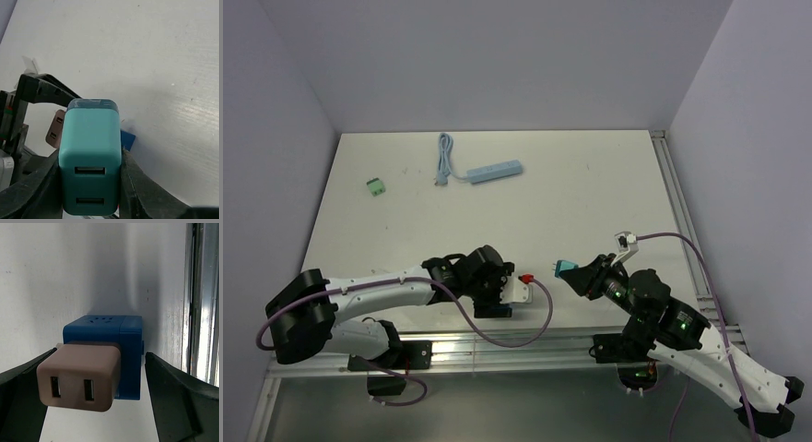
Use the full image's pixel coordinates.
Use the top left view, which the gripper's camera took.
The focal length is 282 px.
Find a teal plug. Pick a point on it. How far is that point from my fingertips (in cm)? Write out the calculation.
Where the fingertips would meet: pixel (91, 155), depth ≈ 14.9 cm
Teal plug: pixel (90, 158), depth ≈ 11.4 cm
Ahead = object depth − fingertip depth = 11.4 − 14.9 = -3.5 cm
Right of the fingertips ≈ 0.0 cm
Down from the fingertips ≈ -0.3 cm
Distance = √(ahead² + right² + down²) = √((-3.5)² + 0.0² + (-0.3)²) = 3.5 cm
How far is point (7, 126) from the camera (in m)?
0.247
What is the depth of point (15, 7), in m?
0.789
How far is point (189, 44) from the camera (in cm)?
34.1
